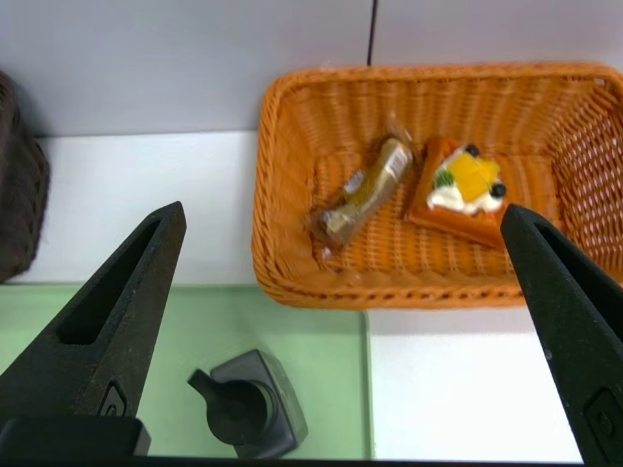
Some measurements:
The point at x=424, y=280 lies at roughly 31.2 centimeters from the camera.
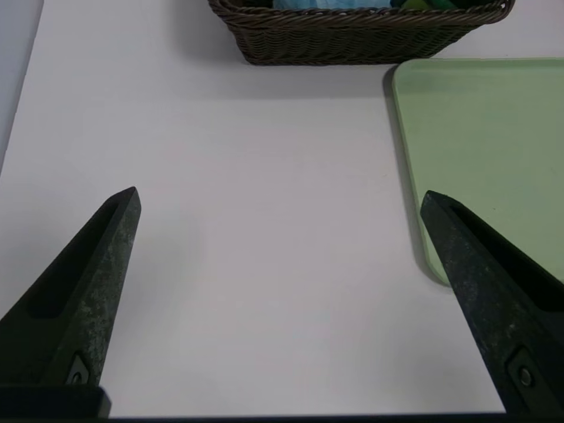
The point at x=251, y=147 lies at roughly 40.5 centimeters from the camera.
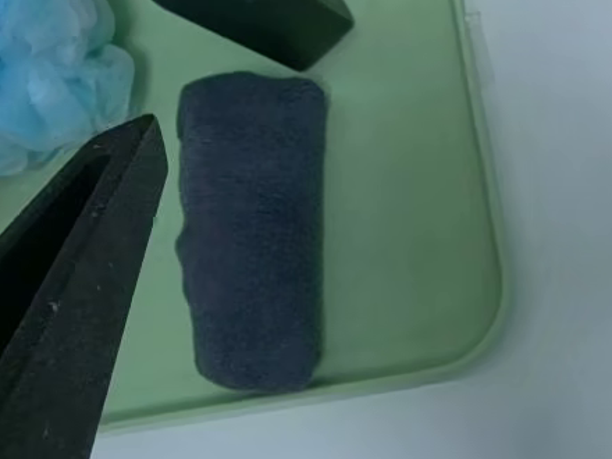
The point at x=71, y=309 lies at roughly 9.1 centimeters from the camera.
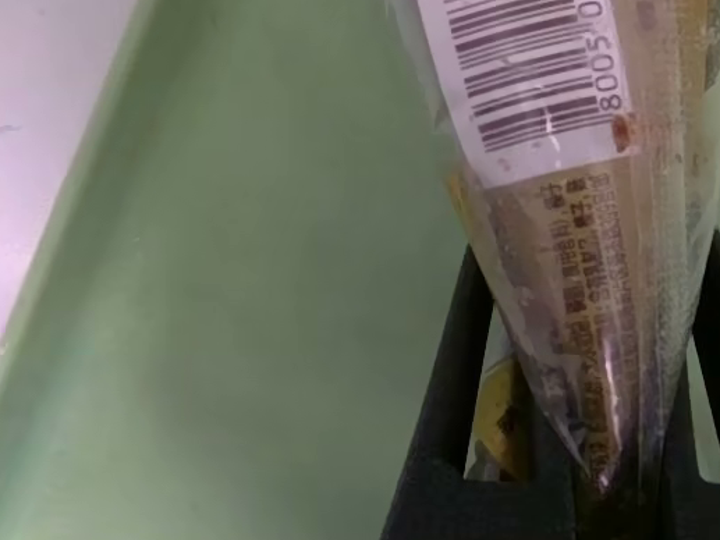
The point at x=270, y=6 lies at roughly 14.1 centimeters from the camera.
